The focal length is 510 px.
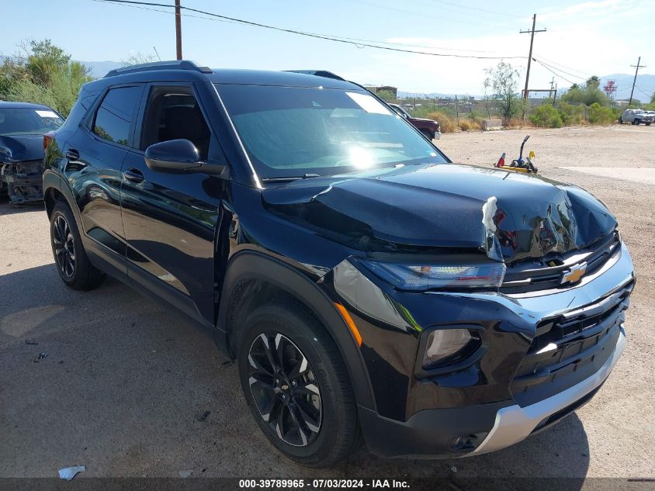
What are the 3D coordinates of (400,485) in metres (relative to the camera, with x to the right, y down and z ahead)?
(0.36, 1.18, 2.50)

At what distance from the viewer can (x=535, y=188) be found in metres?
2.45

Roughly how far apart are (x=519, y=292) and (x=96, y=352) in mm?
3053

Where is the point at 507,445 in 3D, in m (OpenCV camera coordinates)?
(0.74, 0.82, 2.08)

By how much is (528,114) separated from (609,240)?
4845 centimetres

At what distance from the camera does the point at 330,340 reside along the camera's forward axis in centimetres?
221

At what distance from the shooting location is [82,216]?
4275mm

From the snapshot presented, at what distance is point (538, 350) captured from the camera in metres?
2.02

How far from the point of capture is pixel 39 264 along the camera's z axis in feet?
18.8

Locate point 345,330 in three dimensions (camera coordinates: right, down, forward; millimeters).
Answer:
(75, 351, 2088)

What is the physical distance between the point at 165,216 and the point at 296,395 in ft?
4.66

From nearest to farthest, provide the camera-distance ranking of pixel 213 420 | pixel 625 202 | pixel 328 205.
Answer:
pixel 328 205 < pixel 213 420 < pixel 625 202

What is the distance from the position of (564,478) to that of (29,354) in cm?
357

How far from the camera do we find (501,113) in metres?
45.2

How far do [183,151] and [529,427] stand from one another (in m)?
2.10

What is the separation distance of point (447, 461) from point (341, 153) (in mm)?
1833

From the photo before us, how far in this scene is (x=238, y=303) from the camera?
2.75m

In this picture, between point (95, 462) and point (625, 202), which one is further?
point (625, 202)

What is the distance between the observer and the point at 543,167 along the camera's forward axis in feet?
44.6

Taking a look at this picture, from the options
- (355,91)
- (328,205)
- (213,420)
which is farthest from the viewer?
(355,91)

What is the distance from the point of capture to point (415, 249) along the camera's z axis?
2.01 m

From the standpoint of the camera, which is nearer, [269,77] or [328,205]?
[328,205]

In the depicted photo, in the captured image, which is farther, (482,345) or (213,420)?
(213,420)
